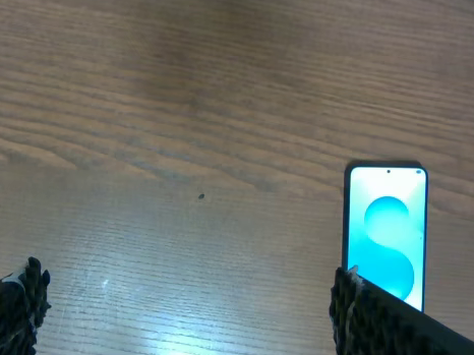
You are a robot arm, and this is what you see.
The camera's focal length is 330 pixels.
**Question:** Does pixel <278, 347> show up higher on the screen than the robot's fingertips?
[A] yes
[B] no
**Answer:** [B] no

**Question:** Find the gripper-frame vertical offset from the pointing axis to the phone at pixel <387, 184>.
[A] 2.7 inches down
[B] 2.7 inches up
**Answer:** [A] 2.7 inches down

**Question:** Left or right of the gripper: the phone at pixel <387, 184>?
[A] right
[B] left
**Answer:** [A] right

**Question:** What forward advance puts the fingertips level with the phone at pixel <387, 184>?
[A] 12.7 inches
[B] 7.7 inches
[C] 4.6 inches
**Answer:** [B] 7.7 inches

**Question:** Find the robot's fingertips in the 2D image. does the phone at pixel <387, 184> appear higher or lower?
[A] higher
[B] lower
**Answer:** [A] higher

